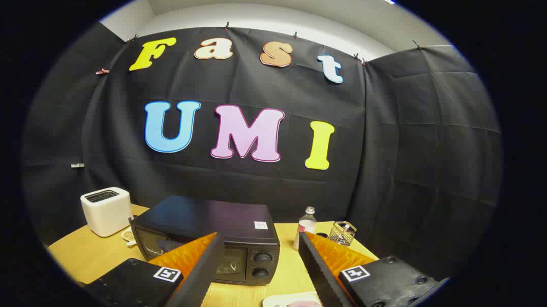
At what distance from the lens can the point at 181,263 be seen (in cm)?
7.1

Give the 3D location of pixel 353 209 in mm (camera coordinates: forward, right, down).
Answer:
(1006, 568, 431)

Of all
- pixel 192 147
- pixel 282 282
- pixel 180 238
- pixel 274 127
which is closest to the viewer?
pixel 180 238

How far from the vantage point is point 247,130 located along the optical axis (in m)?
0.853

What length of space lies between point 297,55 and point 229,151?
2.906 ft

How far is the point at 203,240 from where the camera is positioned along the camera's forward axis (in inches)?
4.39

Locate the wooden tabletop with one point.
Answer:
(236, 306)

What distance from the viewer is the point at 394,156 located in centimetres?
86.6

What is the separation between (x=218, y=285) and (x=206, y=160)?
2.166ft

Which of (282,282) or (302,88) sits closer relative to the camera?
(282,282)

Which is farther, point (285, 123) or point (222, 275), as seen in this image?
point (285, 123)

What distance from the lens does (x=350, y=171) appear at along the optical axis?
1.021 meters

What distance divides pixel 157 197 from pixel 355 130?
131.8cm

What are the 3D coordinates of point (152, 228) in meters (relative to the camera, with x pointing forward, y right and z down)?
(0.236, -0.242, 0.169)

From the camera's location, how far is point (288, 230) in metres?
0.650

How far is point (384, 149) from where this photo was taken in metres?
0.933

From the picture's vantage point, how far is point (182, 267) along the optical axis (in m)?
0.067

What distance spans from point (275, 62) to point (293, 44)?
28.4 cm
